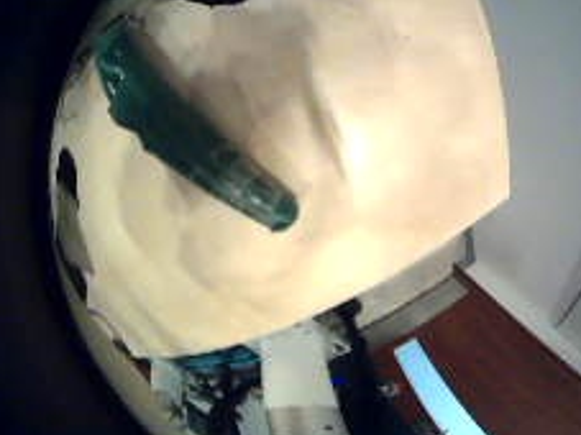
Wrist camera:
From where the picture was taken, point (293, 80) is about 11.5 cm away.
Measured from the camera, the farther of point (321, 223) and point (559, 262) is point (559, 262).
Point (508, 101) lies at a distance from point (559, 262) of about 71.9 cm.
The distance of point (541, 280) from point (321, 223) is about 114.0 cm.
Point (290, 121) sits 12.8 cm from the camera.
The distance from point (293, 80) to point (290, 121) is 2.8 cm.
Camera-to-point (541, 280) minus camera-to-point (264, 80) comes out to 24.0 cm.
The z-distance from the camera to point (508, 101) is 25.2 cm.
